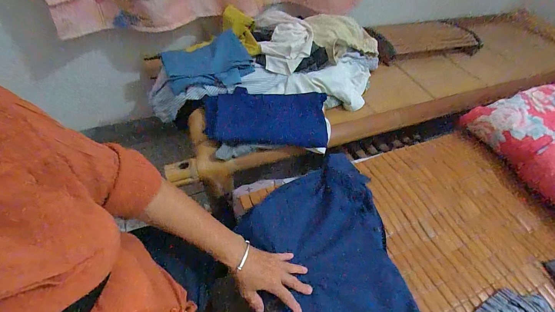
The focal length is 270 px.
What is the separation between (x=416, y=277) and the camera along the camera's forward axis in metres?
0.537

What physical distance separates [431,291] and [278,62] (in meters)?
0.698

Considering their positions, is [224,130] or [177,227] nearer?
[177,227]

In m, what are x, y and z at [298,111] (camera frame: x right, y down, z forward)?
(0.065, -0.136, 0.818)

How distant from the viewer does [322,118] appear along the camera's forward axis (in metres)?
0.842

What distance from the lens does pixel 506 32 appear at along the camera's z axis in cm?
128.2

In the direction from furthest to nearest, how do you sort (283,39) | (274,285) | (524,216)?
(283,39) > (524,216) > (274,285)

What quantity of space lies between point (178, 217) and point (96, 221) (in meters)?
0.160

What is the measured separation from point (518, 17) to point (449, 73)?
1.403 ft

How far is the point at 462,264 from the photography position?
54.9 centimetres

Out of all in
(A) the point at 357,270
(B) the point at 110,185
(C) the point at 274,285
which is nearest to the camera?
(B) the point at 110,185

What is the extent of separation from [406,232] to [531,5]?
55.09 inches

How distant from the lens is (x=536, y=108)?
77.4 cm

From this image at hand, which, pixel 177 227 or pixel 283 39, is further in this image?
pixel 283 39

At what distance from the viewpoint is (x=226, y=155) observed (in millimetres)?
678

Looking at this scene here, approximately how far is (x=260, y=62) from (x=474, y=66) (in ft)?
3.619

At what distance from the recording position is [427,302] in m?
0.509

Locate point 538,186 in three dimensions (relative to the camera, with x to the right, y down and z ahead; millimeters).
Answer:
(627, 74, 643)

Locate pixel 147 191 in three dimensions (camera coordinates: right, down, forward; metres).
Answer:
(-0.178, 0.049, 0.365)

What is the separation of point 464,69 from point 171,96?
1313 millimetres

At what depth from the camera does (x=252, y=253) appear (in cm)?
44.4

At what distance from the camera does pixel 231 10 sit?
0.941 m

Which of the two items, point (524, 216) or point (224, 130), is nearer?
point (524, 216)
